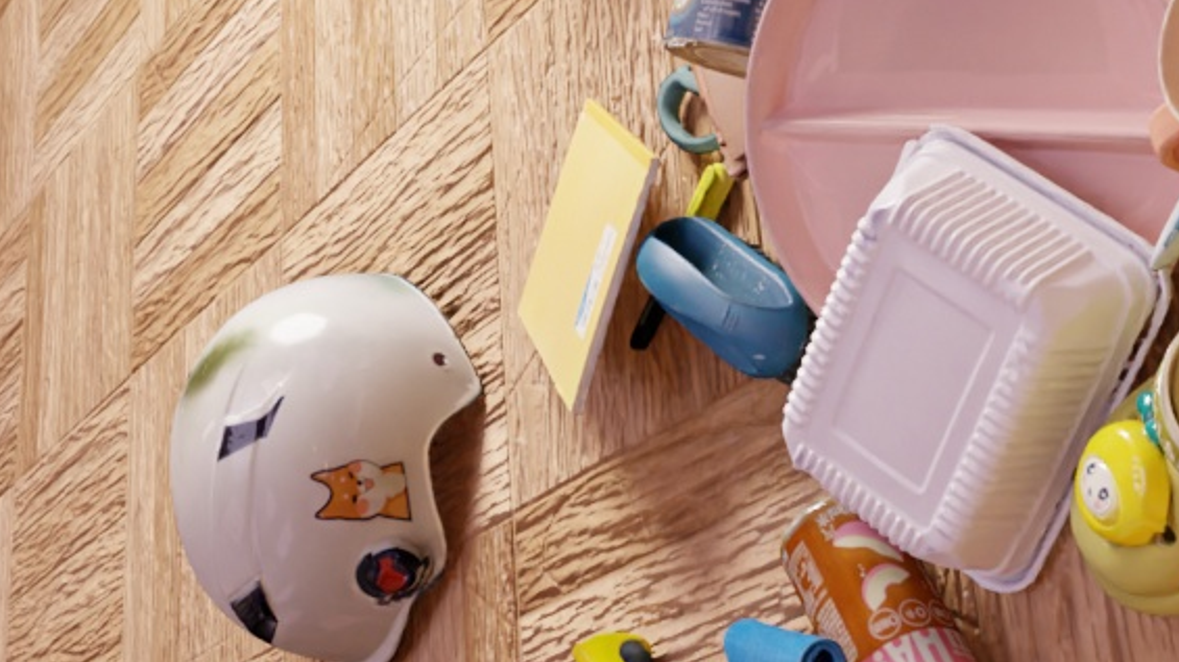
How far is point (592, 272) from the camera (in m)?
1.092
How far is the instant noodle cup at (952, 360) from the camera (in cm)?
80.1
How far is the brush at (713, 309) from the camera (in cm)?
98.1
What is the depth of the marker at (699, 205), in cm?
106.8
